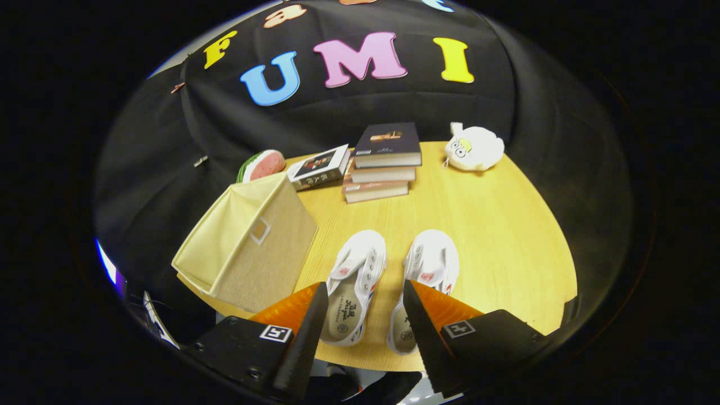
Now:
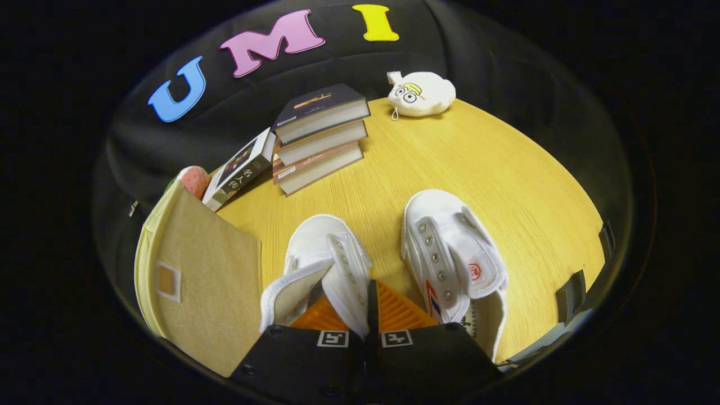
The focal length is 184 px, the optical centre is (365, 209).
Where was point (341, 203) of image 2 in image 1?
[380, 221]
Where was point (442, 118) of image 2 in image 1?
[482, 175]
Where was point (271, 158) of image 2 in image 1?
[343, 172]
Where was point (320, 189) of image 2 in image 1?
[371, 207]
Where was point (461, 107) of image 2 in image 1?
[504, 166]
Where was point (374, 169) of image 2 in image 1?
[412, 204]
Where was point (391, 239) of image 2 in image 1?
[402, 255]
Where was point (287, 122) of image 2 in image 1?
[363, 153]
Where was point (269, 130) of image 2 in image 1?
[346, 147]
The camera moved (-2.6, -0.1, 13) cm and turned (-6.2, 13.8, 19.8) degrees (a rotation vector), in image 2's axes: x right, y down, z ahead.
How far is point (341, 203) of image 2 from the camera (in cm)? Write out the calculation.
Match in image 1: (380, 221)
Lens distortion: small
Corrected for the turn = (380, 221) rotated by (6.2, -13.8, -19.8) degrees = (336, 203)
Parallax in x = 336 - 341 = -5 px, too small to triangulate
Depth ≈ 28.5 cm
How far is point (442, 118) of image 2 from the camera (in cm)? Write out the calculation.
Match in image 1: (482, 175)
Lens distortion: too large to triangulate
Depth ≈ 37.1 cm
